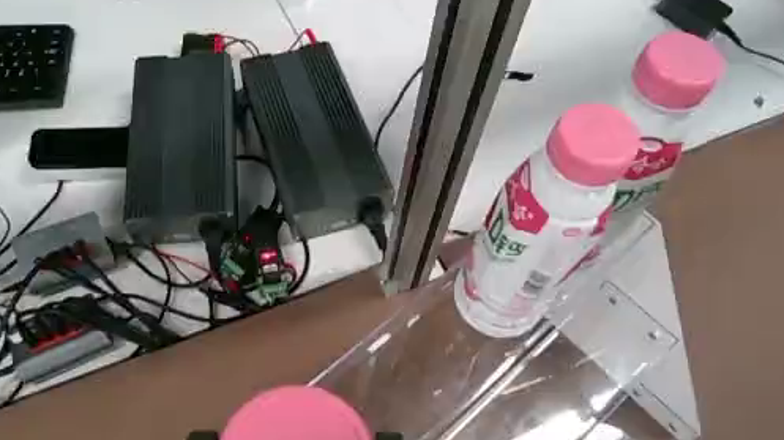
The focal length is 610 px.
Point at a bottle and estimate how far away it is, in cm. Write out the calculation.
Pixel: (554, 201)
Edges: (501, 188), (587, 246)
Span in the image = sqrt((587 - 501)^2 + (246 - 188)^2) = 104 px
Physical span: about 5.7 cm
Distance = focal length * physical span / span in the image = 610 * 5.7 / 104 = 33.4 cm
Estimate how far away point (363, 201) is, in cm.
68.5
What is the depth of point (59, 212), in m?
0.730
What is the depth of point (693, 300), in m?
0.685
